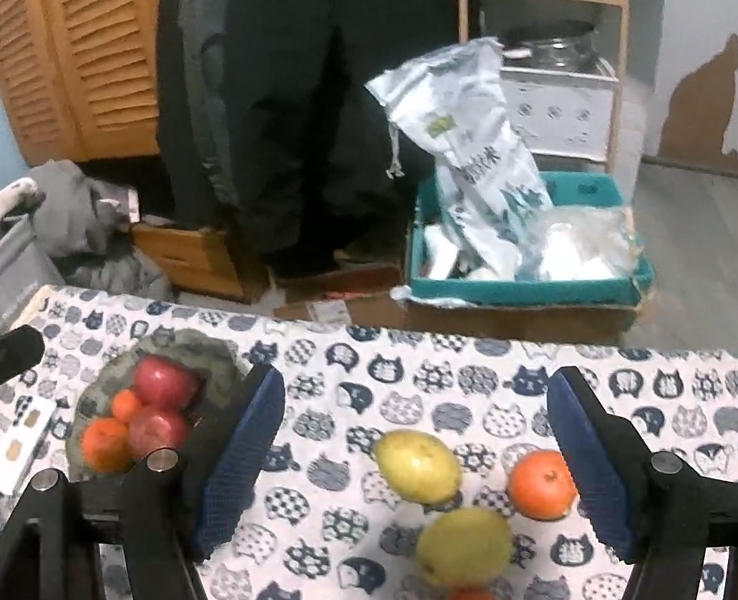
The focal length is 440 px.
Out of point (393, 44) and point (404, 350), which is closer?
point (404, 350)

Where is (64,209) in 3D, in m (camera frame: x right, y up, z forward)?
(-0.693, 0.182, 0.806)

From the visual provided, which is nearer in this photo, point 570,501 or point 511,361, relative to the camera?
point 570,501

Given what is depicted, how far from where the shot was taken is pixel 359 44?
22.12 inches

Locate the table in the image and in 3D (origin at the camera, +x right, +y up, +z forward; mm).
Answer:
[686,392], at (333, -108, 374)

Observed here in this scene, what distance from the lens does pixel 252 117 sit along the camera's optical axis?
0.577 metres

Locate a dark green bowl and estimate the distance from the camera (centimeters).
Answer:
(200, 353), 52.1 centimeters

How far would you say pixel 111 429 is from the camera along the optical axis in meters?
0.408

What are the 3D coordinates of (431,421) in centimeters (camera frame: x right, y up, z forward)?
(6.0, -12.2, 42.7)

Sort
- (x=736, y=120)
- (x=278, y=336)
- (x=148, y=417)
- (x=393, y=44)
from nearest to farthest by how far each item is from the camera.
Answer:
(x=148, y=417)
(x=278, y=336)
(x=393, y=44)
(x=736, y=120)

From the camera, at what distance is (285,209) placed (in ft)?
2.305

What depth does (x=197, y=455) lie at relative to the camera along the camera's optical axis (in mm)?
81

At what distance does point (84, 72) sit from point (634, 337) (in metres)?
1.400

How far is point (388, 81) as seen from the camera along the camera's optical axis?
52.8 centimetres

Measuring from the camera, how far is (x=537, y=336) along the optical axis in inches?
24.80

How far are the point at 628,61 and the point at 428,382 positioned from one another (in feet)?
3.086

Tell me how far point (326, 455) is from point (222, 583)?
16.1cm

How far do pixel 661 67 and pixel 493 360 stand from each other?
1.423 m

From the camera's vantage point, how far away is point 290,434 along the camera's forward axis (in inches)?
16.14
